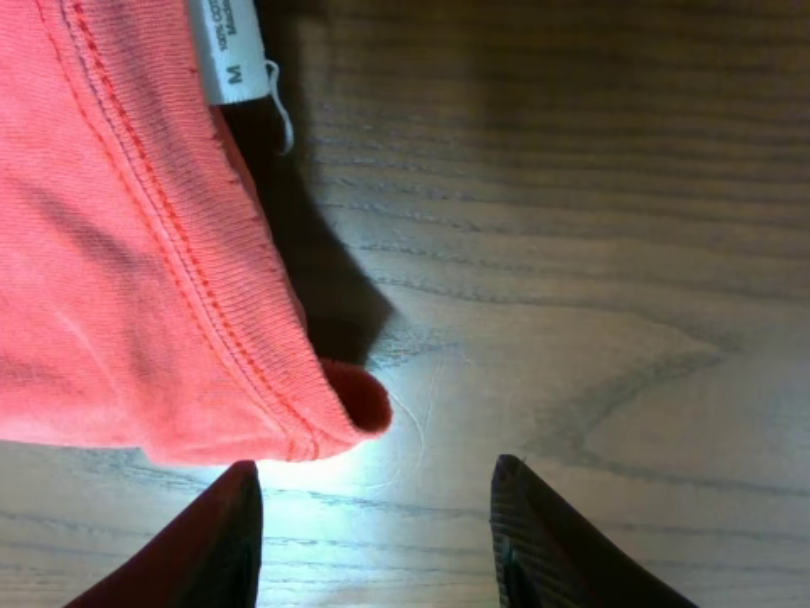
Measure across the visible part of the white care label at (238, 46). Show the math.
Real size ~ 1.3 cm
Edge pixels: (199, 54), (261, 42)
Size in the image = sqrt((261 - 199)**2 + (54 - 42)**2) = 63 px
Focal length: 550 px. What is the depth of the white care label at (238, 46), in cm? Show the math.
Depth = focal length * real size / size in the image = 550 * 1.3 / 63 = 11.3 cm
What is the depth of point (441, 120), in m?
0.131
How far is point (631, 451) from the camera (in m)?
0.176
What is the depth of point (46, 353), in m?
0.147
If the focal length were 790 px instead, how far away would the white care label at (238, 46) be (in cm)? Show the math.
Depth = focal length * real size / size in the image = 790 * 1.3 / 63 = 16.3 cm
